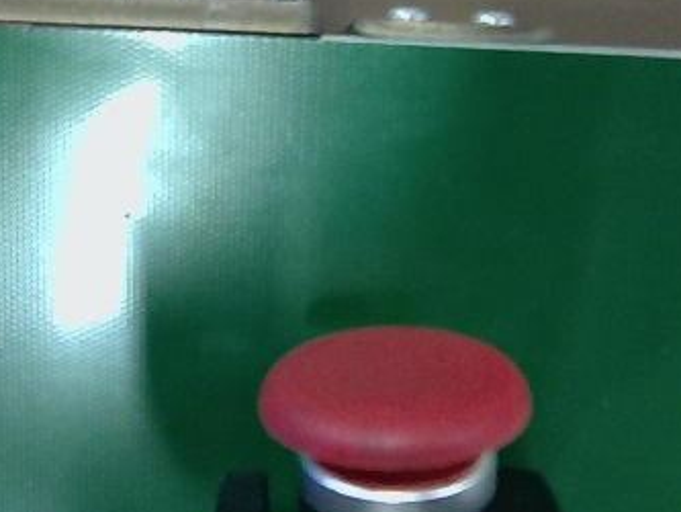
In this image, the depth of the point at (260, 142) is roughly 160 mm.
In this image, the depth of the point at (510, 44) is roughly 160 mm.
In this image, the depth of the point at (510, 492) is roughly 152 mm.
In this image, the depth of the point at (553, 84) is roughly 158 mm.
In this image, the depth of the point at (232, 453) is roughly 172 mm.
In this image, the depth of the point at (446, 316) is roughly 167 mm.
